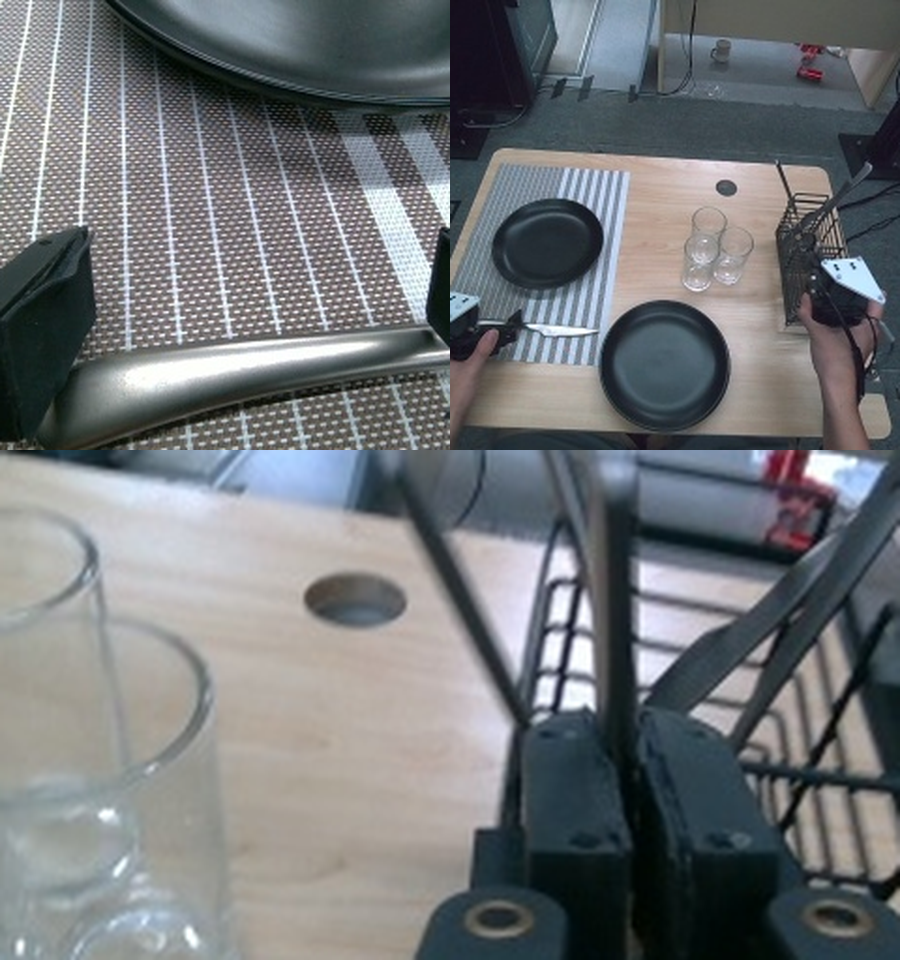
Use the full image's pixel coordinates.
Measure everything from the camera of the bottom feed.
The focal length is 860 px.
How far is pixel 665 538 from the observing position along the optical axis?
190.2 centimetres

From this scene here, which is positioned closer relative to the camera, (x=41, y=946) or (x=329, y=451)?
(x=41, y=946)

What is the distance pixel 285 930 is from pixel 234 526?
263 millimetres

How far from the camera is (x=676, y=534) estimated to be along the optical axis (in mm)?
1899

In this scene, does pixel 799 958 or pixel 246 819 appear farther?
pixel 246 819

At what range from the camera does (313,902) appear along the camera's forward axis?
29.0cm

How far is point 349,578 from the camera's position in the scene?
44.6 cm

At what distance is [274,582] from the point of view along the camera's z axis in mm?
437

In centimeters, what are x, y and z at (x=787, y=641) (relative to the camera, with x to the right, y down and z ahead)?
(9.1, -1.7, 22.4)

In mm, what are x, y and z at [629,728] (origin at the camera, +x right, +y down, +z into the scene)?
(20, 3, 93)

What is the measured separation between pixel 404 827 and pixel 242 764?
6.9cm

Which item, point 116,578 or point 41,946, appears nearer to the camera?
point 41,946

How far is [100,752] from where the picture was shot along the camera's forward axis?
9.27 inches

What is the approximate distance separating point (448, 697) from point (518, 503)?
64.20 inches

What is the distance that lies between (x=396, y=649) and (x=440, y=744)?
0.07 m

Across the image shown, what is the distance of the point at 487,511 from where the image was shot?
188.5 centimetres

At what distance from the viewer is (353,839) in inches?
12.28
